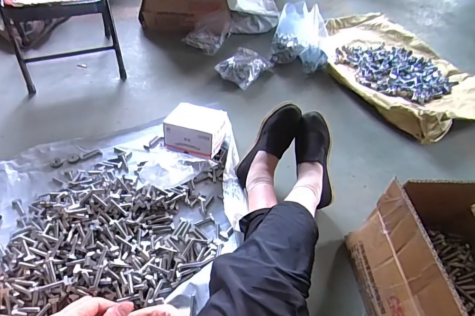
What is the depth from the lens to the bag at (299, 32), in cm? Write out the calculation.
Edge pixels: (305, 1), (305, 73)
True size across the view ≈ 26.4 cm
Size in pixels = 73 − 1 = 72 px
Focal length ≈ 320 px
Distance = focal length × true size ÷ size in pixels = 320 × 26.4 ÷ 72 = 117.3 cm
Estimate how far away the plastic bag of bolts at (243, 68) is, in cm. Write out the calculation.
Edge pixels: (225, 79), (257, 52)
True size across the view ≈ 15.4 cm
Size in pixels = √((257 − 225)² + (79 − 52)²) = 42 px
Distance = focal length × true size ÷ size in pixels = 320 × 15.4 ÷ 42 = 117.3 cm
